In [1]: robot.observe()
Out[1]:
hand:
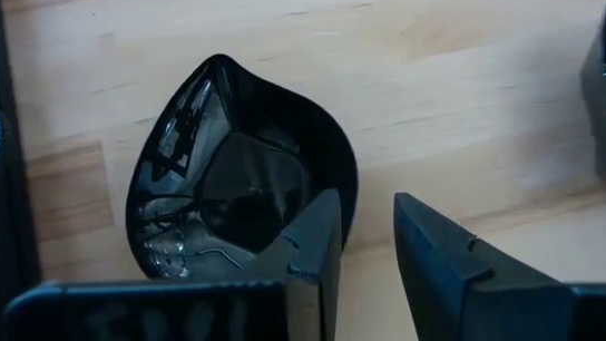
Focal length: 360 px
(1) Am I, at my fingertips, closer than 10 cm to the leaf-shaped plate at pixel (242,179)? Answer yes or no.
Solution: Yes.
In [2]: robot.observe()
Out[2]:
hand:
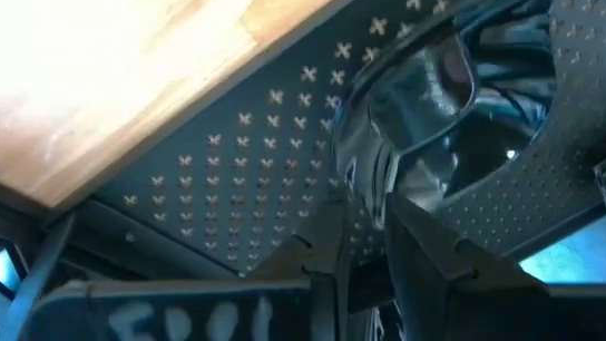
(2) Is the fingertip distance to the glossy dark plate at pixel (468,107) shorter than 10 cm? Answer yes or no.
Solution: Yes.
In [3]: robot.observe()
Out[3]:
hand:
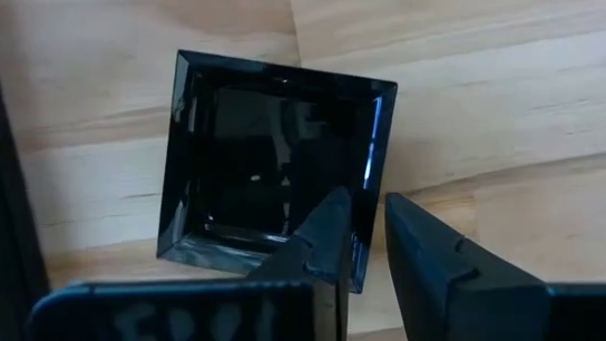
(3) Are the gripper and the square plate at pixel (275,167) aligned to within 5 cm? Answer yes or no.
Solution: Yes.
